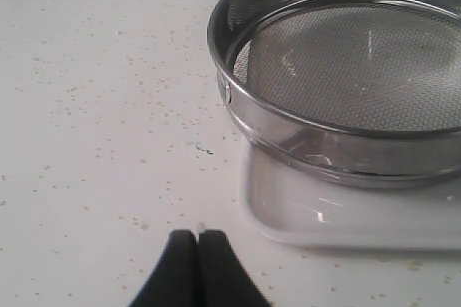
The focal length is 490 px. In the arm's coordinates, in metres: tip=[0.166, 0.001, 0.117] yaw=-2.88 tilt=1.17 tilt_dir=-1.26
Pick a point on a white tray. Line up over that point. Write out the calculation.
White tray: at (342, 218)
Going straight down, the gripper lands: below the picture
Gap right in the picture ~ 0.069 m
Gap up in the picture ~ 0.102 m
Picture right, in the arm's axes = (cos(yaw), sin(yaw)) = (cos(-2.88), sin(-2.88)) = (-0.966, -0.259)
Picture up, in the arm's axes = (-sin(yaw), cos(yaw)) = (0.259, -0.966)
Move = gap right * picture right + gap up * picture up = 0.069 * (-0.966, -0.259) + 0.102 * (0.259, -0.966) = (-0.040, -0.116) m
Goal = tip + move = (0.166, 0.001) + (-0.040, -0.116) = (0.126, -0.115) m
Length of the move = sqrt((-0.040)**2 + (-0.116)**2) = 0.123 m
Lined up already (within 0.02 m)? 0.123 >= 0.02, so no
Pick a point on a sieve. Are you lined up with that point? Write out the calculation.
Sieve: at (350, 133)
Going straight down, the gripper lands: below the picture
Gap right in the picture ~ 0.070 m
Gap up in the picture ~ 0.114 m
Picture right, in the arm's axes = (cos(yaw), sin(yaw)) = (cos(-2.88), sin(-2.88)) = (-0.966, -0.259)
Picture up, in the arm's axes = (-sin(yaw), cos(yaw)) = (0.259, -0.966)
Move = gap right * picture right + gap up * picture up = 0.070 * (-0.966, -0.259) + 0.114 * (0.259, -0.966) = (-0.038, -0.128) m
Goal = tip + move = (0.166, 0.001) + (-0.038, -0.128) = (0.128, -0.127) m
Length of the move = sqrt((-0.038)**2 + (-0.128)**2) = 0.134 m
Lined up (within 0.02 m)? 0.134 >= 0.02, so no
